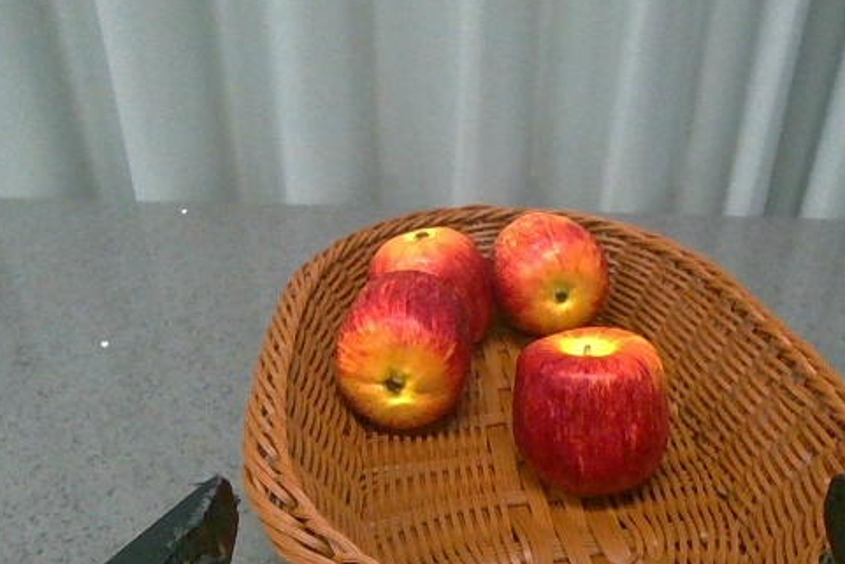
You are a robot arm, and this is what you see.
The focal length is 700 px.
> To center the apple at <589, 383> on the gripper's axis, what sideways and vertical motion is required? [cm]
4.3 cm right, 8.0 cm down.
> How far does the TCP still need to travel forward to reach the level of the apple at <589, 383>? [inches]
5.8 in.
